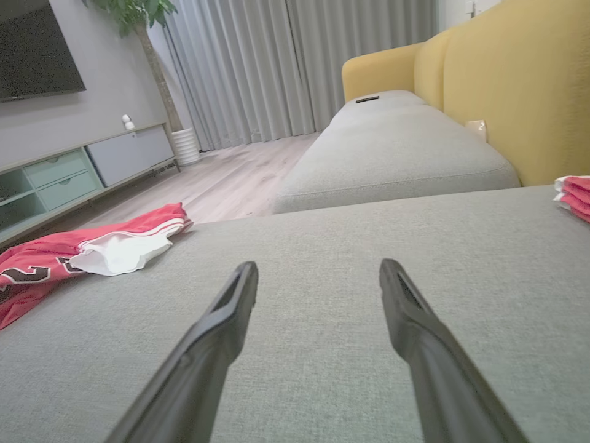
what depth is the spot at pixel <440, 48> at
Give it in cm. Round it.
In this image, the depth of the spot at pixel <440, 48> is roughly 148 cm.
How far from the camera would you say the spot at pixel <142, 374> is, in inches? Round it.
In this image, the depth of the spot at pixel <142, 374> is roughly 9 in.
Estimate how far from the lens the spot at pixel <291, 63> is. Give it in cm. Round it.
The spot at pixel <291, 63> is at a depth of 364 cm.
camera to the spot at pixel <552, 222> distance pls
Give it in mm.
Seen from the camera, the spot at pixel <552, 222> lies at a depth of 298 mm.
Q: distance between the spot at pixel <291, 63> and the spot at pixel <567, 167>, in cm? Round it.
Between the spot at pixel <291, 63> and the spot at pixel <567, 167>, the distance is 361 cm.
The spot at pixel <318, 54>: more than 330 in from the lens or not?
Nope
